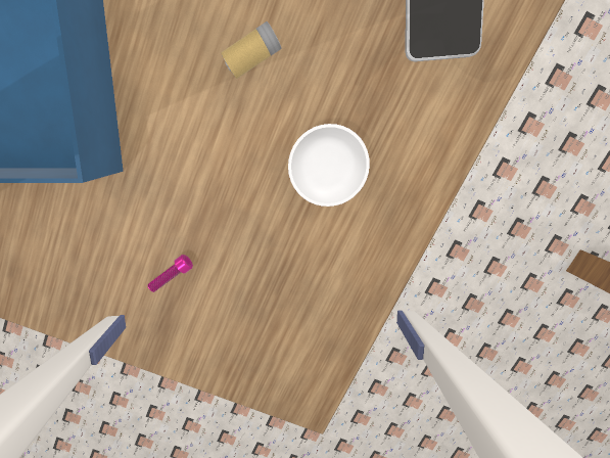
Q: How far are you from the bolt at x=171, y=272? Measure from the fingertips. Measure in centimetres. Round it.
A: 31
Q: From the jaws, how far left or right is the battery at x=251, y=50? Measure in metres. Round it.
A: left: 0.02
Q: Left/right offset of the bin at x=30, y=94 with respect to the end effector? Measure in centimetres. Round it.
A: left: 24
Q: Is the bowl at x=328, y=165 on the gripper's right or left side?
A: right
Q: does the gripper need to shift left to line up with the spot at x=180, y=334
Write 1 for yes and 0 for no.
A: 1
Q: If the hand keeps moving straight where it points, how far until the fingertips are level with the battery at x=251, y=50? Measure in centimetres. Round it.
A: 26
